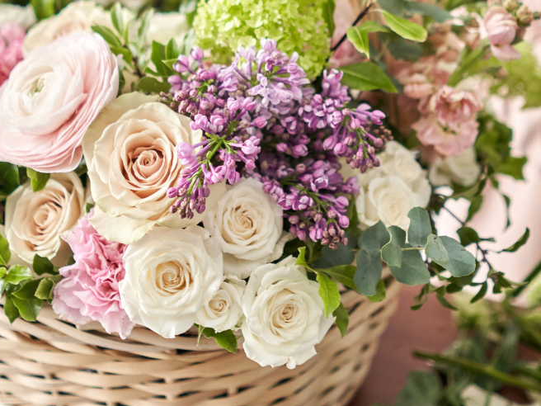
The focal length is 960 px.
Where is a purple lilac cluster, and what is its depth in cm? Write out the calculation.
Location: (275, 137)
Edges: (170, 82), (355, 180)
Span in pixels = √((355 − 170)² + (180 − 82)²) = 209 px
True span ≈ 10.2 cm
Depth = focal length × true span ÷ span in pixels = 960 × 10.2 ÷ 209 = 46.9 cm
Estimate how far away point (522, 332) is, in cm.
65.9
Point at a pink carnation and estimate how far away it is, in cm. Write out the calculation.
Location: (92, 282)
Edges: (84, 217), (108, 332)
Span in pixels = √((108 − 84)² + (332 − 217)²) = 117 px
True span ≈ 5.8 cm
Depth = focal length × true span ÷ span in pixels = 960 × 5.8 ÷ 117 = 47.6 cm
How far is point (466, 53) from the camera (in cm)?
56.4
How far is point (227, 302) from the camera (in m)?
0.47
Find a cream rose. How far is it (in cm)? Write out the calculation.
Location: (135, 164)
Edges: (134, 240), (139, 93)
Span in pixels = √((139 − 134)² + (240 − 93)²) = 147 px
True span ≈ 7.2 cm
Depth = focal length × true span ÷ span in pixels = 960 × 7.2 ÷ 147 = 47.0 cm
